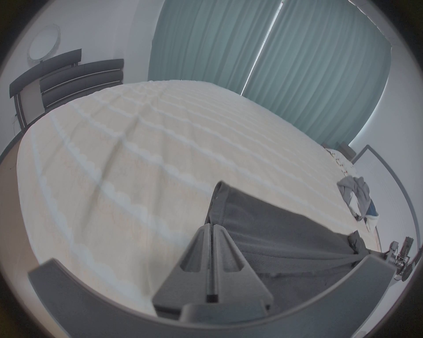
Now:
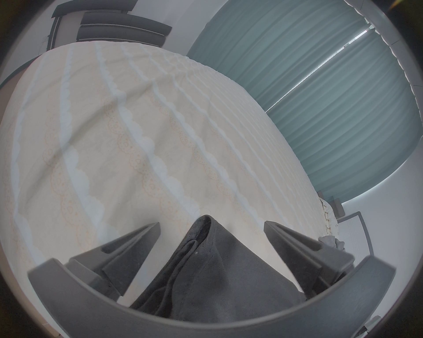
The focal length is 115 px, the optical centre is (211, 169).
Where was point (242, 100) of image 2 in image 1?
[214, 95]
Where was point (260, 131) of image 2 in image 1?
[241, 114]
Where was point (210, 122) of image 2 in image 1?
[194, 125]
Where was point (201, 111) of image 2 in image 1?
[184, 120]
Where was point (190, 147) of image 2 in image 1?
[187, 149]
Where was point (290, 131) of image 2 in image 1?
[271, 101]
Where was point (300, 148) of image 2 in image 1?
[287, 112]
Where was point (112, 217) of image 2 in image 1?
[154, 211]
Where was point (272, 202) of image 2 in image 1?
[273, 165]
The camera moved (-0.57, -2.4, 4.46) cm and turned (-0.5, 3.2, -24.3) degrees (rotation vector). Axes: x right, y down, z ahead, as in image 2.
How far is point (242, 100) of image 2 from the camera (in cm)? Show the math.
Same point in image 1: (214, 95)
Lens distortion: too large to triangulate
Estimated depth ~ 54.9 cm
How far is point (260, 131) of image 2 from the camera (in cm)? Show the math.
Same point in image 1: (241, 114)
Lens distortion: too large to triangulate
Estimated depth ~ 43.1 cm
